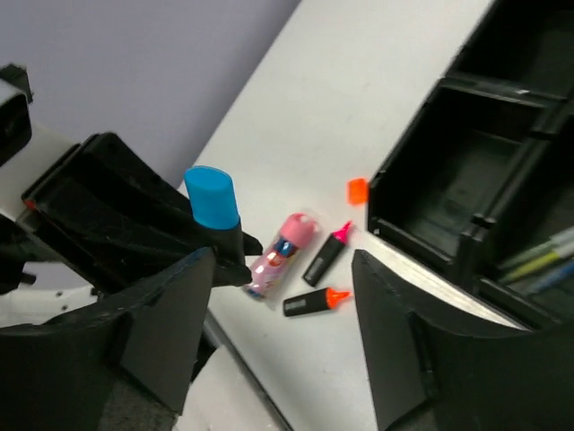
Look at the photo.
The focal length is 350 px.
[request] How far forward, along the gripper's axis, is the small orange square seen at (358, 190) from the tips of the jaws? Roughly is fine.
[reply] roughly 0.25 meters
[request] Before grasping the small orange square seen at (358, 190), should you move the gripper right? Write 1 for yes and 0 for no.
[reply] 1
